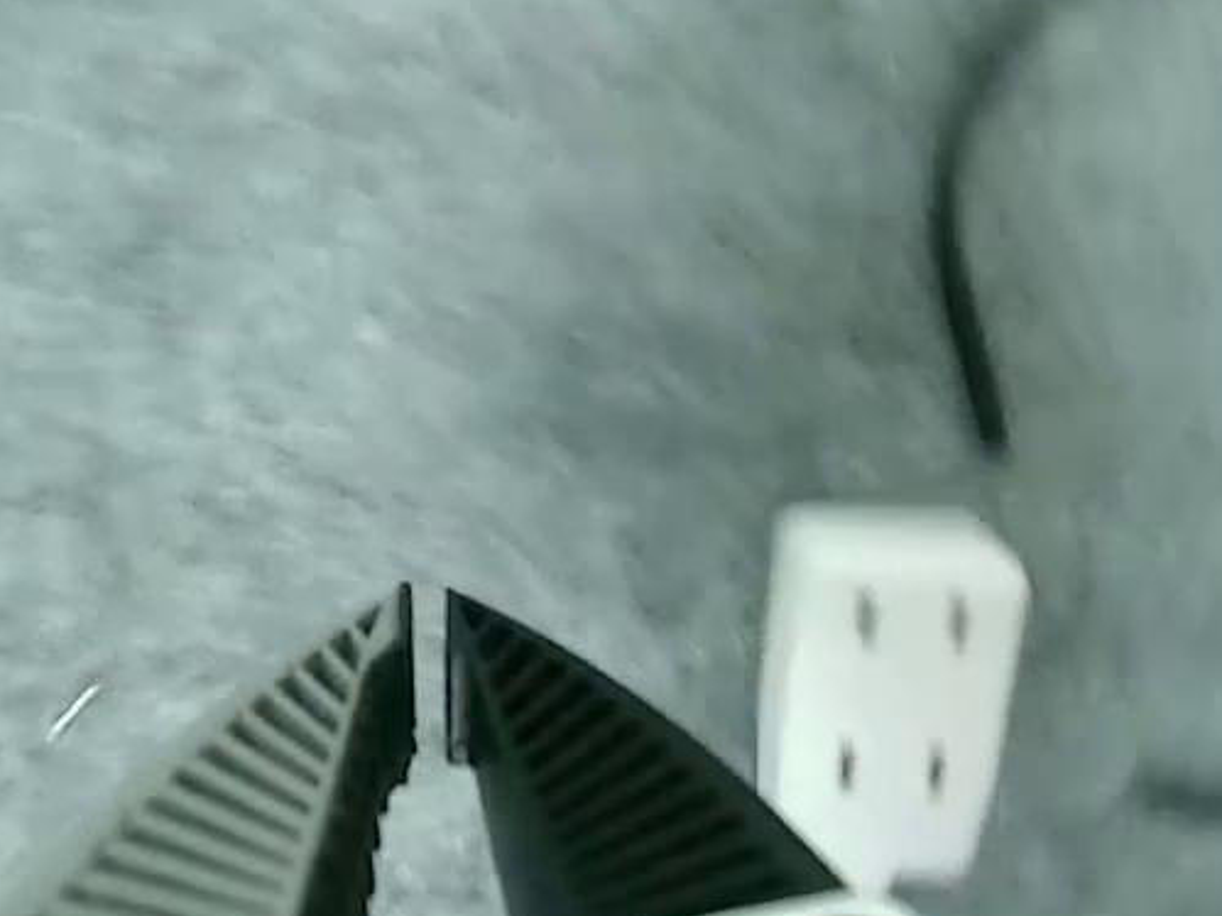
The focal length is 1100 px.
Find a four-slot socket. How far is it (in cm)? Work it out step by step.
Position in the image: (895, 677)
Opposite edges: (760, 685), (1008, 711)
Size in pixels = √((1008 - 760)² + (711 - 685)²) = 249 px
Actual size ≈ 3.4 cm
Depth = focal length · actual size / size in pixels = 1100 · 3.4 / 249 = 15.0 cm
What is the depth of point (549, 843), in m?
0.09
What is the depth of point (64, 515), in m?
0.17
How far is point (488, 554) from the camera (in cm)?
16.9
